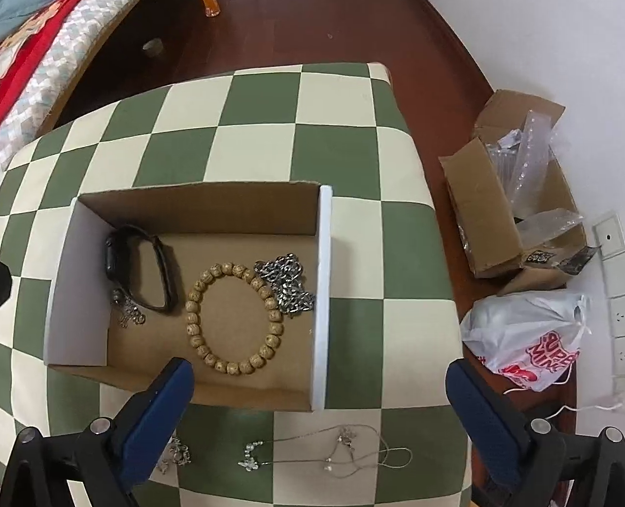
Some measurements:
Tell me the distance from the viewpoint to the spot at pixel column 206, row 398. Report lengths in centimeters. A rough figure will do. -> around 13 cm
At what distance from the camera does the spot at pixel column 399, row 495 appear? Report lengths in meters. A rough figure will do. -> around 0.16 m
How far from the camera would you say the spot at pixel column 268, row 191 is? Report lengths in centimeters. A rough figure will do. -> around 17 cm
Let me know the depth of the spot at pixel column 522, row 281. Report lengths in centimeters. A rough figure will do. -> around 50 cm
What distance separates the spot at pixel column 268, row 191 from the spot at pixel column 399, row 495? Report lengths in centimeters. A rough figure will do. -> around 23 cm
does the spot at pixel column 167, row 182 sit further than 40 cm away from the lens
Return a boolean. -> false
